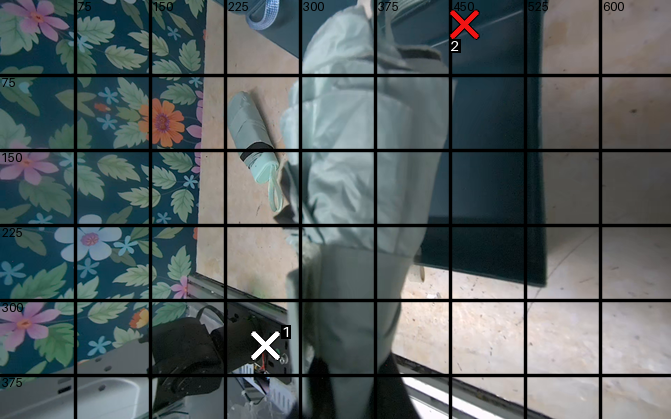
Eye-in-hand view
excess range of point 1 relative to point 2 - 16 centimeters
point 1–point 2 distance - 46 centimeters
